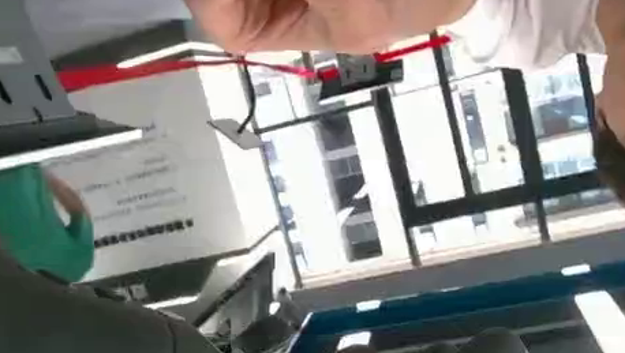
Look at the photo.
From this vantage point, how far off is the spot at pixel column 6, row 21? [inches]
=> Its depth is about 43.7 in.
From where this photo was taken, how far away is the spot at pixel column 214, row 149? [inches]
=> I'd say 198.2 in.
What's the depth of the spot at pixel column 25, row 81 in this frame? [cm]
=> It's roughly 109.4 cm from the lens.
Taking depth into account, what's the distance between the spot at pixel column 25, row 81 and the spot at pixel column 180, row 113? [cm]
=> Roughly 405.3 cm in a straight line.
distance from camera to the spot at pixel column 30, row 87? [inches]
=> The depth is 43.3 in.
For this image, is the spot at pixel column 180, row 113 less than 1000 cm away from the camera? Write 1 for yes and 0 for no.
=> 1
